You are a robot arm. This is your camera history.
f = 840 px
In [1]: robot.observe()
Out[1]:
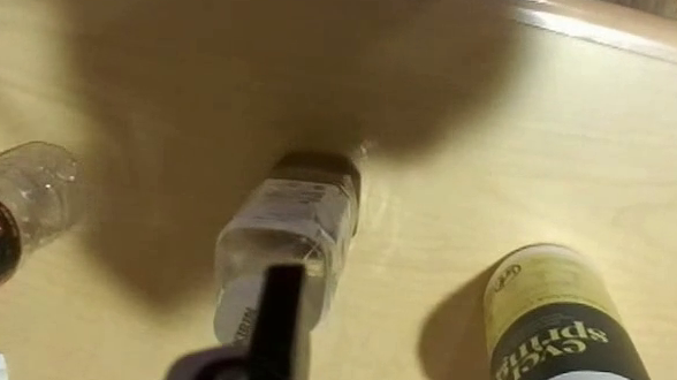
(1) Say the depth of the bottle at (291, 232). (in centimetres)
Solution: 44.9 centimeters
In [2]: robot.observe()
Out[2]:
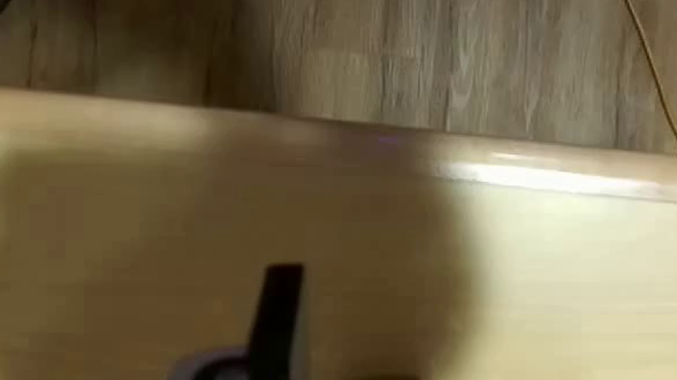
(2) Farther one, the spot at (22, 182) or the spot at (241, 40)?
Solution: The spot at (241, 40)
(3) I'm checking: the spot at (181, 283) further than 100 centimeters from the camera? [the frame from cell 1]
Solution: No
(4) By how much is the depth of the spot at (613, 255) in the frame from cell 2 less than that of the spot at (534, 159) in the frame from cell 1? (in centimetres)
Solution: 8.8 centimeters
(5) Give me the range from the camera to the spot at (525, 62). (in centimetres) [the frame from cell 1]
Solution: 55.1 centimeters
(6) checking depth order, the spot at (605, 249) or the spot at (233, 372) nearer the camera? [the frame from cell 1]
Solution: The spot at (233, 372)
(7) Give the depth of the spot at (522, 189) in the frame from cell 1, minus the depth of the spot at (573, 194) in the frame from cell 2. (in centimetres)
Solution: 9.6 centimeters
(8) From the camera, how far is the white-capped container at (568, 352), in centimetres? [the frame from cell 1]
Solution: 42.9 centimeters
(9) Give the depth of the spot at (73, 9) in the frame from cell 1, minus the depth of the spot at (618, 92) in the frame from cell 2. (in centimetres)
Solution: -64.4 centimeters
